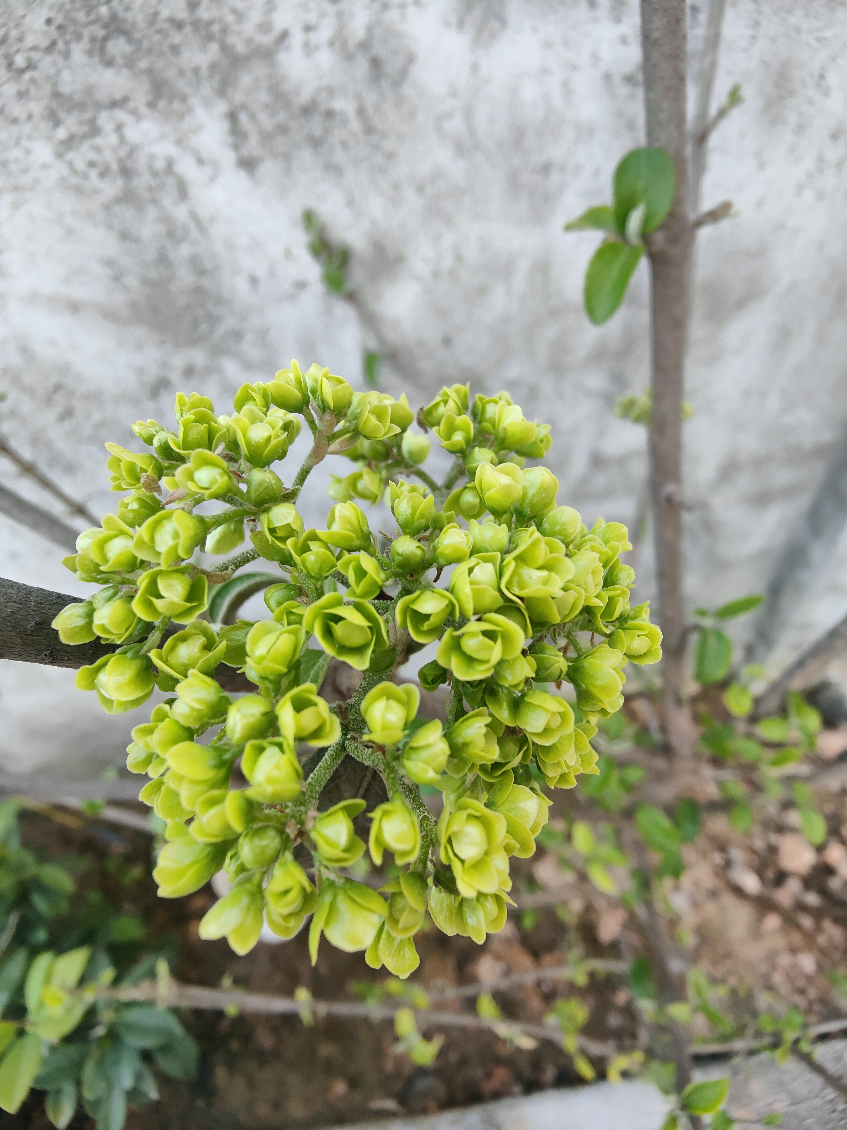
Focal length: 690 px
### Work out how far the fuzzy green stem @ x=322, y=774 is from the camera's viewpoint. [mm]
100

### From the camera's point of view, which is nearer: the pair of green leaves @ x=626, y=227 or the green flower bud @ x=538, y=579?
green flower bud

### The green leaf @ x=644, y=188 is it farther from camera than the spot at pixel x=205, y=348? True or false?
False

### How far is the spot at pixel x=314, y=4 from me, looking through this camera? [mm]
190

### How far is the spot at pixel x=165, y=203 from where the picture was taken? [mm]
209

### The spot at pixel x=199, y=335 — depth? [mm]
245

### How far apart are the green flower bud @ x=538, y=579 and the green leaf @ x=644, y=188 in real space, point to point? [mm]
129

